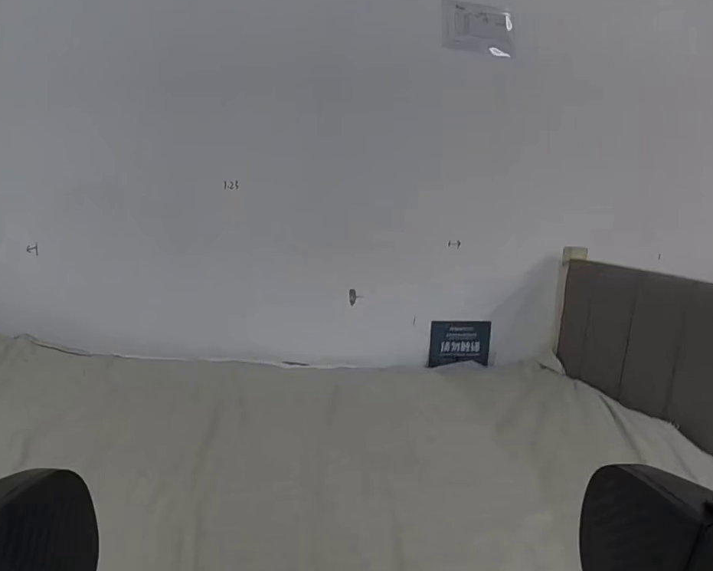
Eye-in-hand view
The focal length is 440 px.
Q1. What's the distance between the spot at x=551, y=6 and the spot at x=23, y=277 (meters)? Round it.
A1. It's about 1.86 meters.

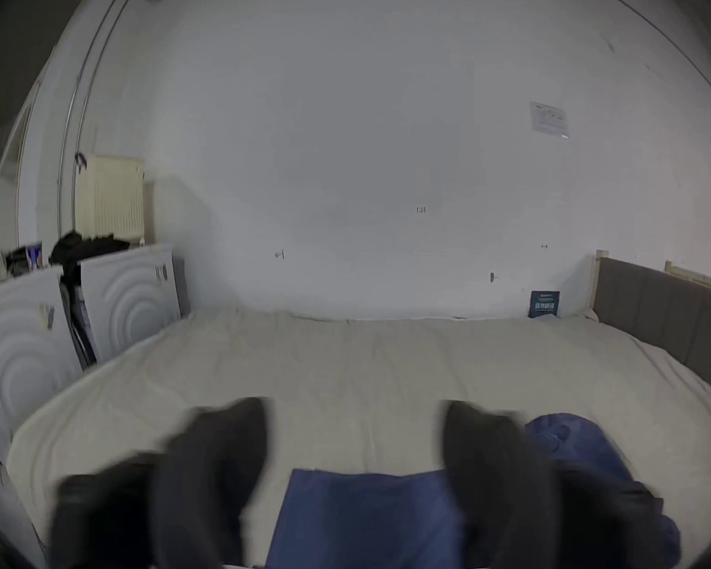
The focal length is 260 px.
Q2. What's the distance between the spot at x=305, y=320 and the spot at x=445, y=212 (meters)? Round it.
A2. It's about 0.75 meters.

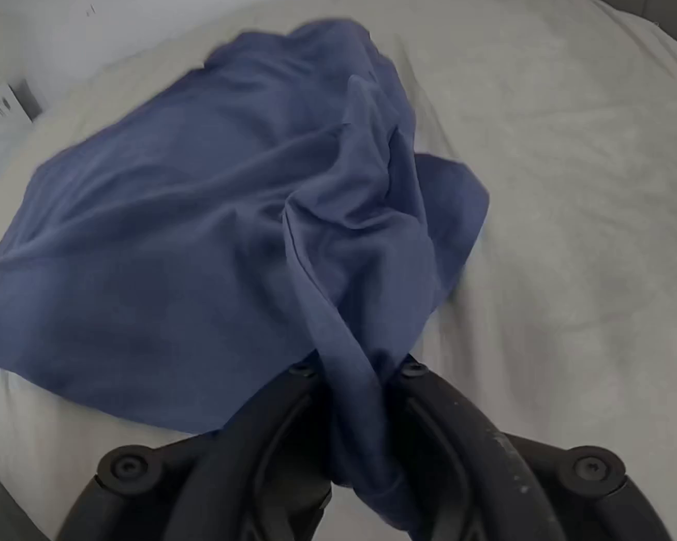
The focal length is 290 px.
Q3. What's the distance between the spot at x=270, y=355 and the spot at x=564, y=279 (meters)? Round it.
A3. It's about 0.15 meters.

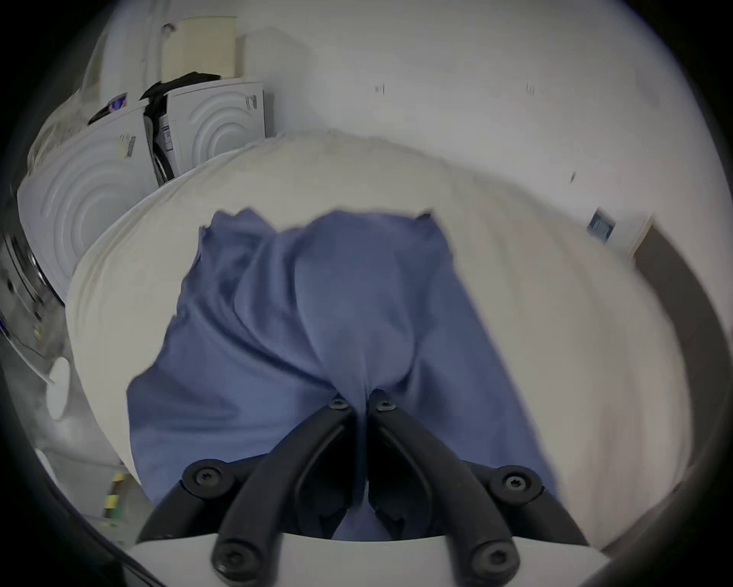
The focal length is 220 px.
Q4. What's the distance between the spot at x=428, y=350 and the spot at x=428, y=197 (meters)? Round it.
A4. It's about 0.34 meters.

